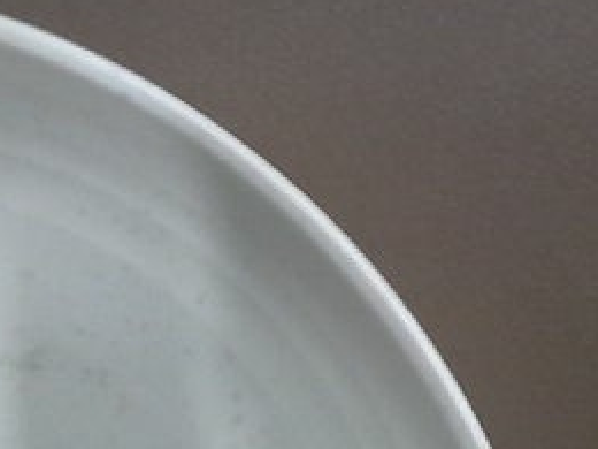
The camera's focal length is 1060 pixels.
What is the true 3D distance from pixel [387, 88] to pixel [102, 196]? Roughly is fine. About 4 centimetres
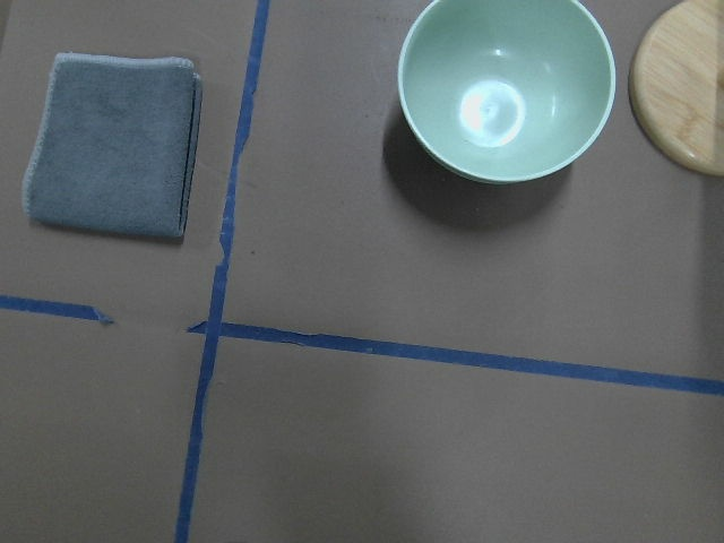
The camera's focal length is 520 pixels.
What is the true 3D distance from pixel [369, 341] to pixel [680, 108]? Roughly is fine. About 28 centimetres
